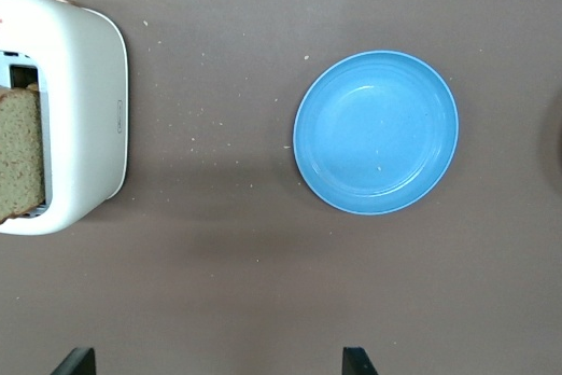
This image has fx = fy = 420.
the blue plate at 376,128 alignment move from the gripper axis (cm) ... 17 right and 12 up
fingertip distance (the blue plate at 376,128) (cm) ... 42
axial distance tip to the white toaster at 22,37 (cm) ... 20
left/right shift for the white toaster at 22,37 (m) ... 0.18 left
